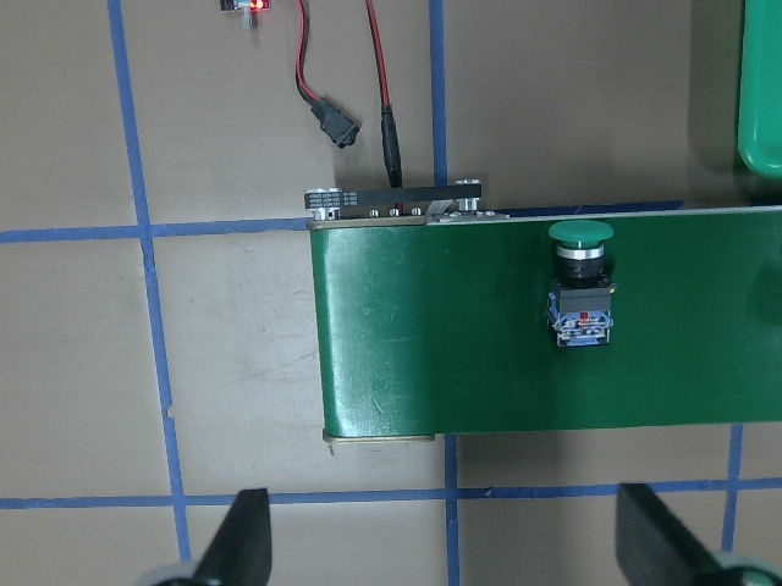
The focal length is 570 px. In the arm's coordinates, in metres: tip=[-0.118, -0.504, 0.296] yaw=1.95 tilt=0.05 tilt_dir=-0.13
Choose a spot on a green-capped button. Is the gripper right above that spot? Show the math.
Green-capped button: at (574, 232)
Spot straight below the gripper: (422, 326)
Error right in the picture ≈ 0.097 m
Error up in the picture ≈ 0.063 m
Picture right, in the arm's axes = (cos(yaw), sin(yaw)) = (cos(1.95), sin(1.95)) = (-0.370, 0.929)
Picture up, in the arm's axes = (-sin(yaw), cos(yaw)) = (-0.929, -0.370)
Move = error right * picture right + error up * picture up = 0.097 * (-0.370, 0.929) + 0.063 * (-0.929, -0.370) = (-0.094, 0.067) m
Target = tip + move = (-0.118, -0.504) + (-0.094, 0.067) = (-0.212, -0.437) m
Length of the move = sqrt((-0.094)^2 + 0.067^2) = 0.115 m
Lined up (within 0.02 m)? 0.115 >= 0.02, so no
